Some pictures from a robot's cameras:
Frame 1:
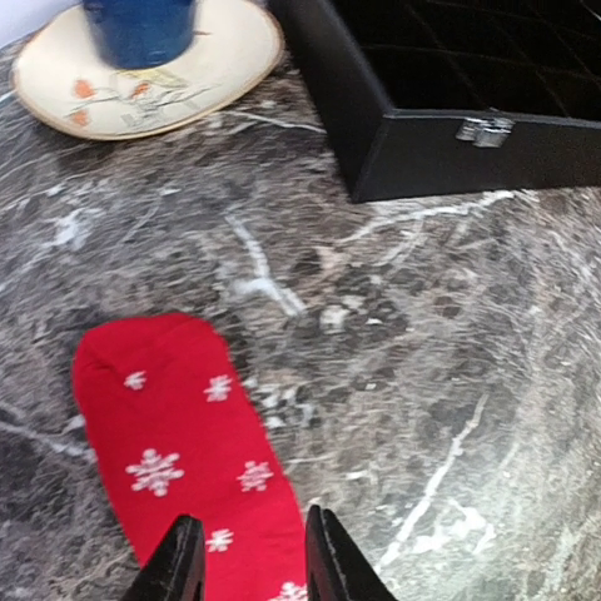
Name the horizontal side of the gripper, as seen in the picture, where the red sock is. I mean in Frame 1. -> Left
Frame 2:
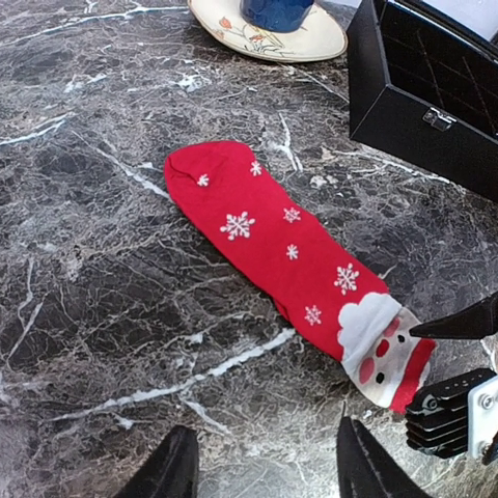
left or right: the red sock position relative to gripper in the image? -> Right
